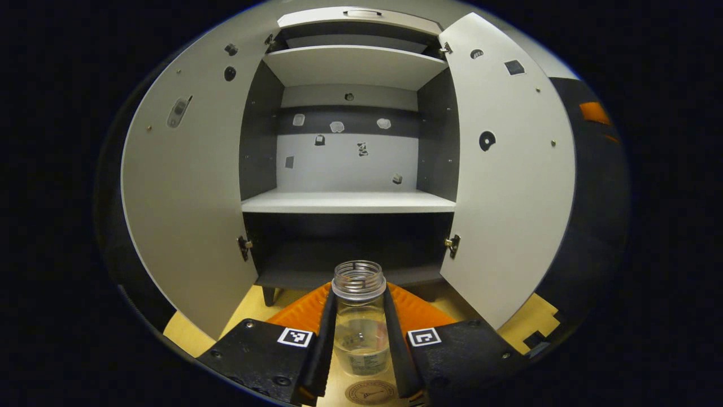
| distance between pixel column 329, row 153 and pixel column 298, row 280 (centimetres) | 42.8 |
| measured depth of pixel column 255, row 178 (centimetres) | 39.6 |
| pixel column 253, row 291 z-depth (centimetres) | 43.3 |
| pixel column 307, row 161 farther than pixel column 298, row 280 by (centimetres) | 19.4 |
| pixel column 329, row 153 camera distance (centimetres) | 55.0 |
